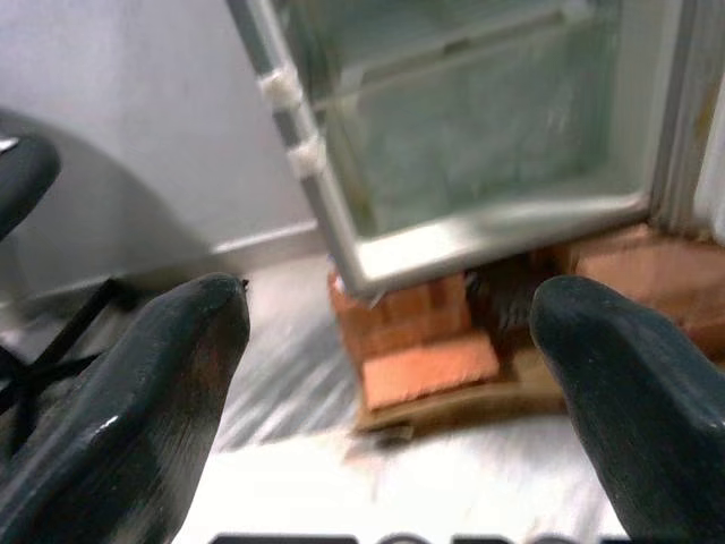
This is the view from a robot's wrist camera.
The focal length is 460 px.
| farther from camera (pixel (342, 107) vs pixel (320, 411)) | pixel (320, 411) |
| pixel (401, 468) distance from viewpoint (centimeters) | 67.4 |
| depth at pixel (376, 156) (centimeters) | 60.8 |
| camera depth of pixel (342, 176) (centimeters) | 61.7 |
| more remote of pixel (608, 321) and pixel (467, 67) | pixel (467, 67) |
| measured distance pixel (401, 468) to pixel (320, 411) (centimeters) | 18.0 |
